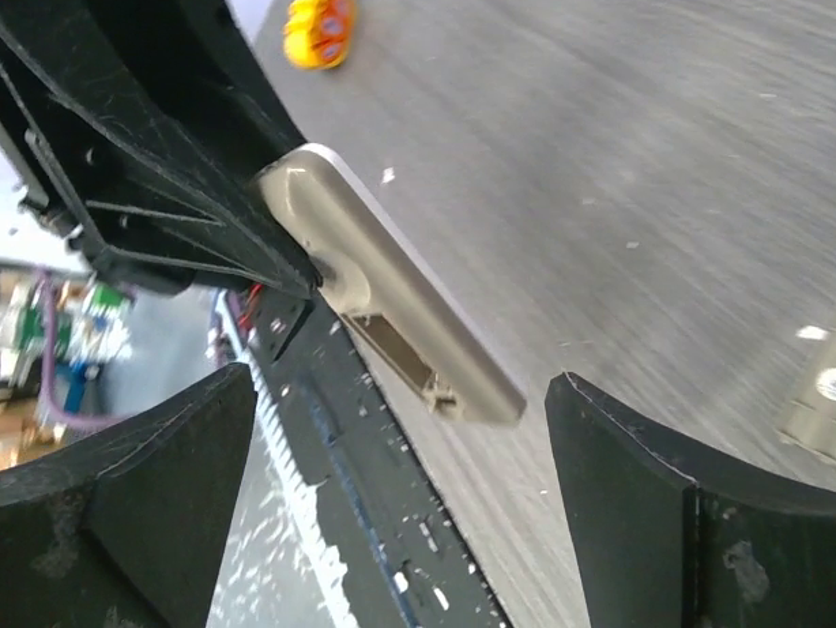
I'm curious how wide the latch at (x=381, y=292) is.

1.4 inches

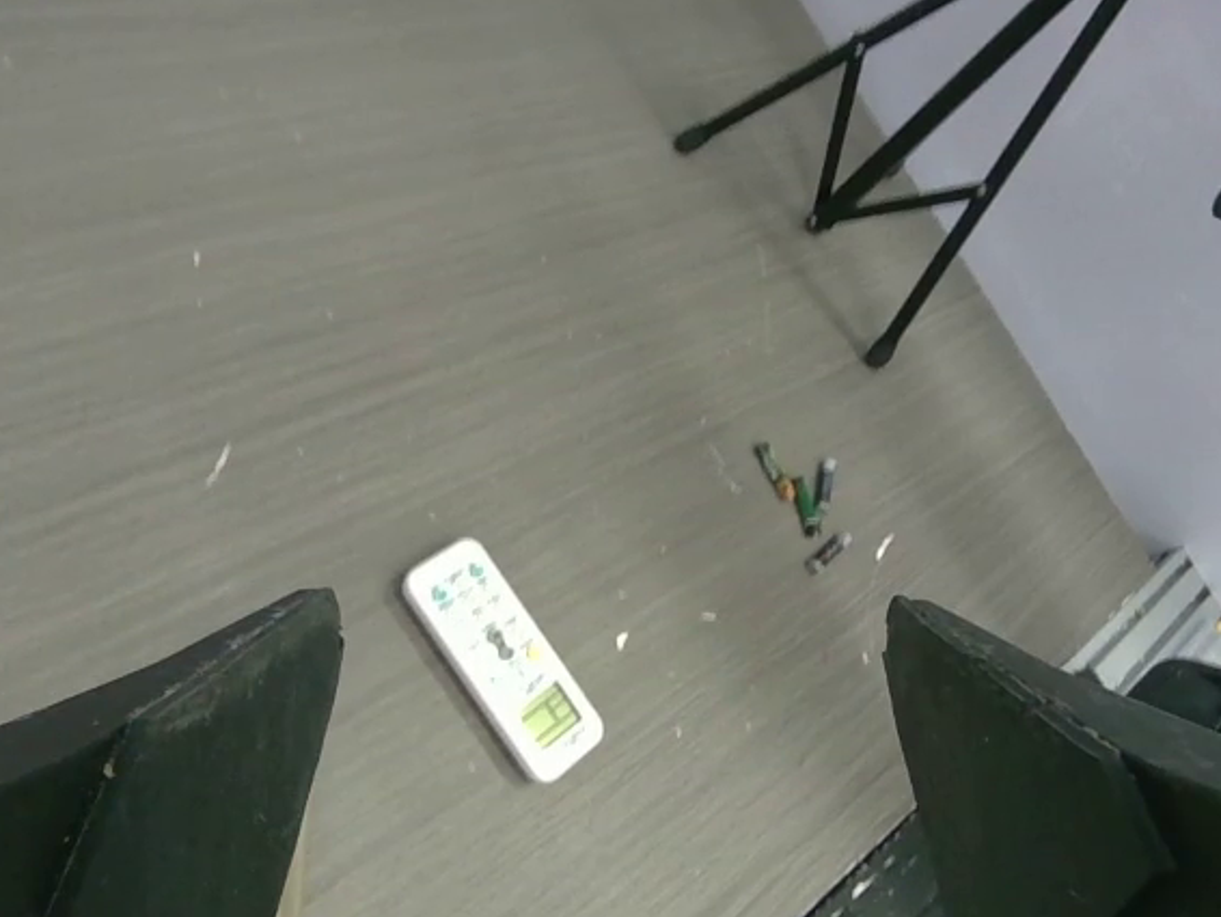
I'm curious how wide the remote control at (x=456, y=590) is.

1.9 inches

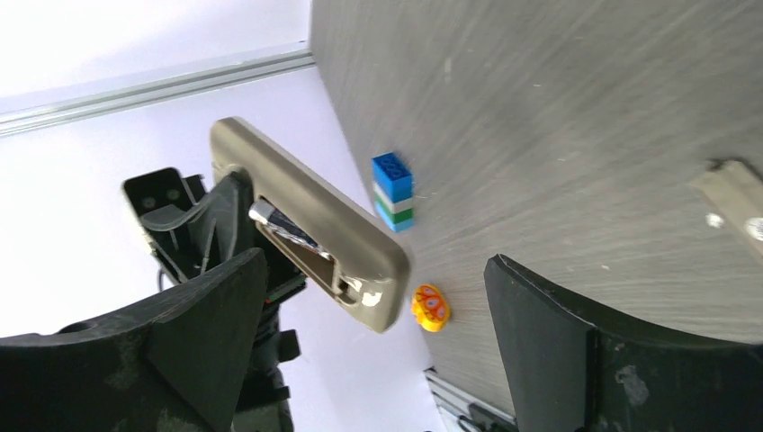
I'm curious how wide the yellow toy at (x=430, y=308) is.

1.9 inches

